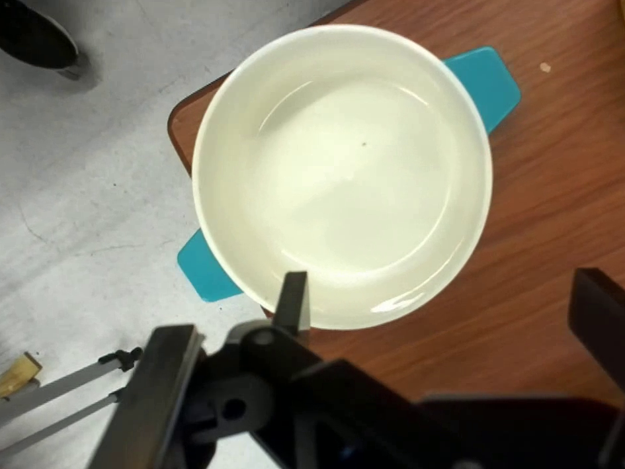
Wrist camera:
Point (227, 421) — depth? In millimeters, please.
116 millimeters
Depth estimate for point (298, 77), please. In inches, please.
9.3 inches
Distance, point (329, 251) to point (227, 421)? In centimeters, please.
15.7 centimeters
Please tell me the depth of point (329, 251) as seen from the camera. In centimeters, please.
26.7 centimeters
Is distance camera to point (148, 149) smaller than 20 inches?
no
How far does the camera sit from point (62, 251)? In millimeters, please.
1107 millimeters
